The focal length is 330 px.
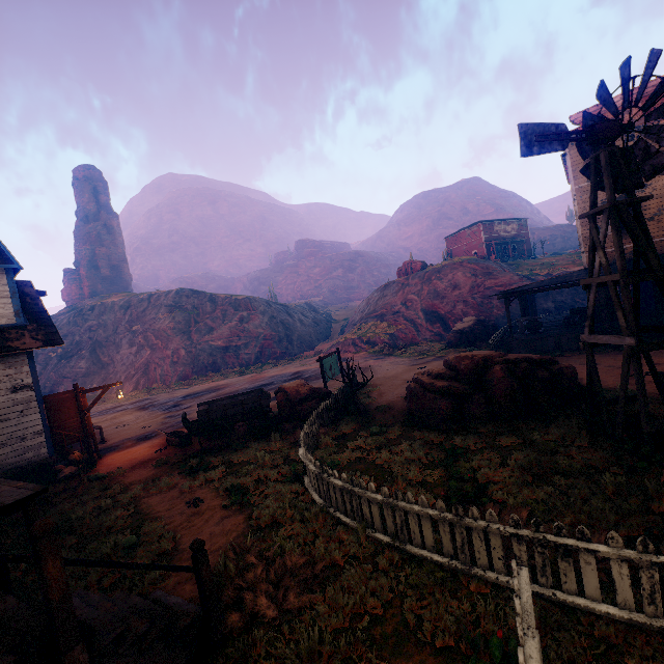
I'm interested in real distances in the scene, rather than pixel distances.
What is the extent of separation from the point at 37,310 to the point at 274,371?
70.9 ft

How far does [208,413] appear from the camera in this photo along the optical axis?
12219mm

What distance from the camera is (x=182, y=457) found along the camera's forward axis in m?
12.3

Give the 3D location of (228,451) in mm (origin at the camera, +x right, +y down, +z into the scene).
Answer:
(-3714, 4312, 11945)

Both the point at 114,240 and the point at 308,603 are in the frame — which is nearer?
the point at 308,603

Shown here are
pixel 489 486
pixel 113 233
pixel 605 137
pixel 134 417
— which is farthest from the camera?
pixel 113 233

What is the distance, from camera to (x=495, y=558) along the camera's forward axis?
453 centimetres

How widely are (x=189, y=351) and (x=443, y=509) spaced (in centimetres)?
4037

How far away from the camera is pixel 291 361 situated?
39.7m

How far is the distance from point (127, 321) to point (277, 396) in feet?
147

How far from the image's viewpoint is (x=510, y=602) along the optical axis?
427 cm

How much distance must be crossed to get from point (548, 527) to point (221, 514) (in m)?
6.60

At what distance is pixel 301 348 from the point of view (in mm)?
43812

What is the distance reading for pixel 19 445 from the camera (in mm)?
11492

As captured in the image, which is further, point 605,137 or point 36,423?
point 36,423

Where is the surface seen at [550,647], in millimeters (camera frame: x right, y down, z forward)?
(2441, 3531, 3711)

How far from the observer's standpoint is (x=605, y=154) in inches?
291

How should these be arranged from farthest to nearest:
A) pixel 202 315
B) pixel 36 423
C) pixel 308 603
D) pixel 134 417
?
pixel 202 315
pixel 134 417
pixel 36 423
pixel 308 603

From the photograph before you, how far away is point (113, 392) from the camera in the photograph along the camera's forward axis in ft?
124

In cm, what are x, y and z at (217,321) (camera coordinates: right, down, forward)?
(-1524, -145, 4412)

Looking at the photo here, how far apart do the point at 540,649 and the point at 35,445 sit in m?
15.2

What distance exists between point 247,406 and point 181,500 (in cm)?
435

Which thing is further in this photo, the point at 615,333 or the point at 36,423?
the point at 615,333
